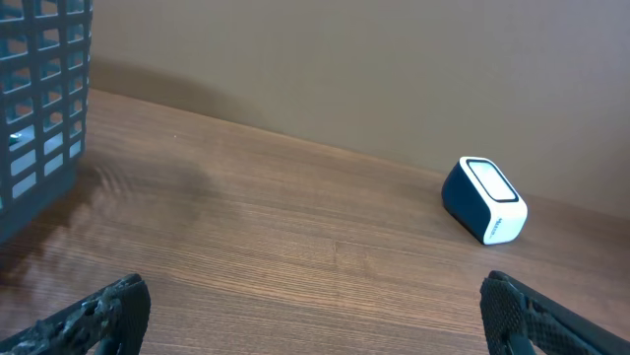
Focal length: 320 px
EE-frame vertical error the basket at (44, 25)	up by 7.1 cm
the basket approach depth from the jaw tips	18.4 cm
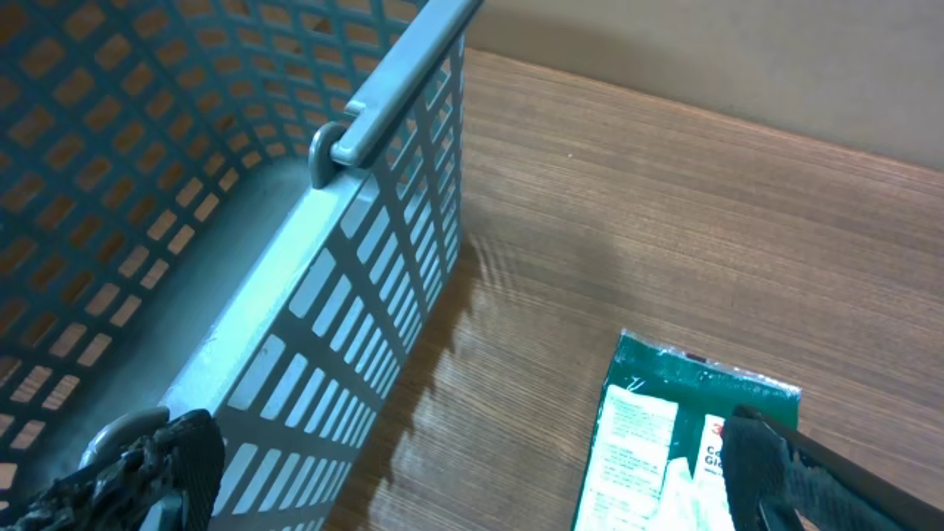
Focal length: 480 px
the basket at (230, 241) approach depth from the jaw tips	33.2 cm
